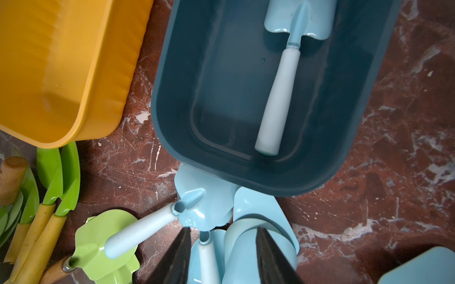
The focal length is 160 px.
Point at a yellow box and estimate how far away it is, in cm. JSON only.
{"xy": [70, 43], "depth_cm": 23.3}
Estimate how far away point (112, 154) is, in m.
0.230
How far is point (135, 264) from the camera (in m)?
0.221
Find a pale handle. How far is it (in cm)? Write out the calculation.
Pixel: (267, 141)
Edge pixels: (268, 98), (289, 104)
Span in pixels = √((289 − 268)² + (104 − 98)²) = 22 px
Real span ≈ 2.2 cm
Depth = focal length × real span / span in pixels = 160 × 2.2 / 22 = 16.0 cm
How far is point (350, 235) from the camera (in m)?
0.178
